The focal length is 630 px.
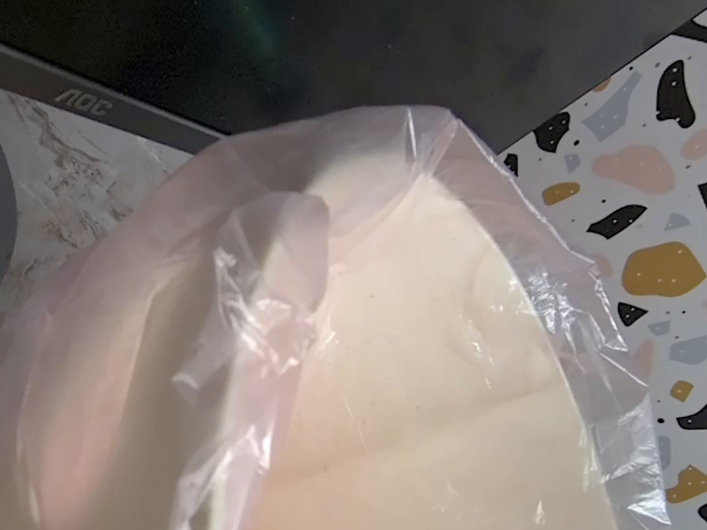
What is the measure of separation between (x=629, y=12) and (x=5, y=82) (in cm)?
30.5

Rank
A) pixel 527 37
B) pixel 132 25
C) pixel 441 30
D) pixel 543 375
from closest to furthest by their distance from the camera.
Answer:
pixel 132 25, pixel 543 375, pixel 441 30, pixel 527 37

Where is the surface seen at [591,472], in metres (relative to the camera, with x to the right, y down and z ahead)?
(0.089, 0.078, 0.276)

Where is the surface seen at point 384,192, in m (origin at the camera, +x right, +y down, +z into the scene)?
(0.005, -0.014, 0.151)

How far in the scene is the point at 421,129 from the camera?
0.547 feet

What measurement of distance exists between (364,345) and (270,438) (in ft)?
0.453

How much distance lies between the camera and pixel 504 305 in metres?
0.236

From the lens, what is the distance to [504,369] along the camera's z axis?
0.256 meters

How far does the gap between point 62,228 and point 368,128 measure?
0.361 meters

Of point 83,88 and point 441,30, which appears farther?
point 441,30

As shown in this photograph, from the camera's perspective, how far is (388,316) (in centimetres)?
22.2

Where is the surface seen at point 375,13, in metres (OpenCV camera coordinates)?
(0.003, -0.087, 0.277)

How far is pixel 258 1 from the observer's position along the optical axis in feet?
0.775

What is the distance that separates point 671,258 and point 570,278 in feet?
1.840

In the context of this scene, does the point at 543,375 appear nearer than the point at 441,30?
Yes

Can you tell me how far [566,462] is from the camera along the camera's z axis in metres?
0.275

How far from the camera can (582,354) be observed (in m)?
0.266

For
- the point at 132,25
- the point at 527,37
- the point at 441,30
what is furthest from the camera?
the point at 527,37

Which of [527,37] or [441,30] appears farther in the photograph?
[527,37]

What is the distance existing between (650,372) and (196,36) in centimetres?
66.1

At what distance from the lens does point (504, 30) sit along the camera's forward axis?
1.118 feet

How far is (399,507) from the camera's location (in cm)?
27.9
